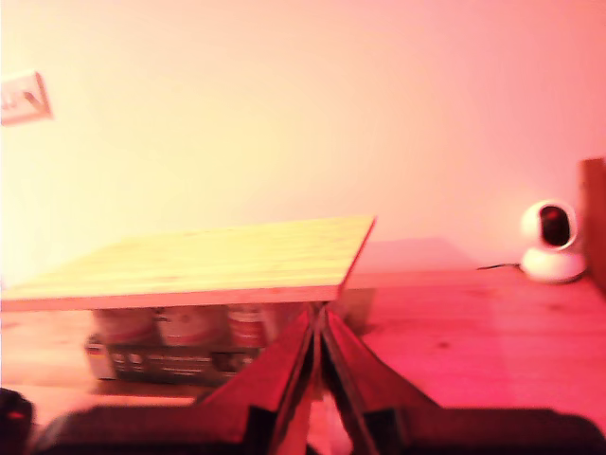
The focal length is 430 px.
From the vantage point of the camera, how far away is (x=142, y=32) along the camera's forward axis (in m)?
0.803

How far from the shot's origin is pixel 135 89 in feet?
2.766

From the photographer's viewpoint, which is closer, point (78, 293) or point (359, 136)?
point (78, 293)

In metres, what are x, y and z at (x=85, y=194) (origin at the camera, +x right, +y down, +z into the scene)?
(-0.487, -0.071, 0.947)

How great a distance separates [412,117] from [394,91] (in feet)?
0.172

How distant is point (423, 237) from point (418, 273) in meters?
0.066

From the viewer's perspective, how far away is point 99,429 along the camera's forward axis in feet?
0.174

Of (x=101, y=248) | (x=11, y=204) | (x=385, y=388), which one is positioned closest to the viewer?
(x=385, y=388)

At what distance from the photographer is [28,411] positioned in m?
0.470

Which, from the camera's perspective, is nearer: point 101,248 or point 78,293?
point 78,293

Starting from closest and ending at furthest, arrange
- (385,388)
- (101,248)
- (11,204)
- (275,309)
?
1. (385,388)
2. (275,309)
3. (101,248)
4. (11,204)

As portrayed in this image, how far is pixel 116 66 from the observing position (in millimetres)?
837

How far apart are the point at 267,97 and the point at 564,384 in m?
0.623

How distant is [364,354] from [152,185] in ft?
2.873

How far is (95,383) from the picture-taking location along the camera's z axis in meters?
0.589

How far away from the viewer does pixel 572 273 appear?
652mm

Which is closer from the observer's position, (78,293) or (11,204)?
(78,293)

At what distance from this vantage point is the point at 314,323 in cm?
11.7

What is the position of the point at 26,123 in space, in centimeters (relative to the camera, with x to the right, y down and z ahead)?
(-60.6, -22.3, 92.8)

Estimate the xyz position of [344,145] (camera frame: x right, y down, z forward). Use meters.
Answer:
(0.064, -0.148, 0.776)

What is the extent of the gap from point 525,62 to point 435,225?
11.54 inches

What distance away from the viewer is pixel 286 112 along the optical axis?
78.4 cm

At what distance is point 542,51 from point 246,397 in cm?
74.7
